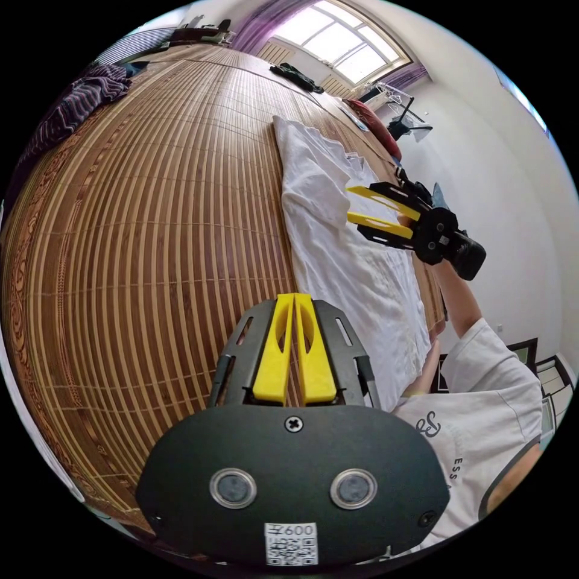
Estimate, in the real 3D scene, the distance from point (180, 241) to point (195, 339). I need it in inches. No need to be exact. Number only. 7
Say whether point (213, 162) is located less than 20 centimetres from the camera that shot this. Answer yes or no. no
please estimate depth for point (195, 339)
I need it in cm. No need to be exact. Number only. 25
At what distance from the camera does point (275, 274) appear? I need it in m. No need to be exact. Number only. 0.39
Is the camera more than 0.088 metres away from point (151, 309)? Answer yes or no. yes
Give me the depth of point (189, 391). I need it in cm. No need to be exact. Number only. 23
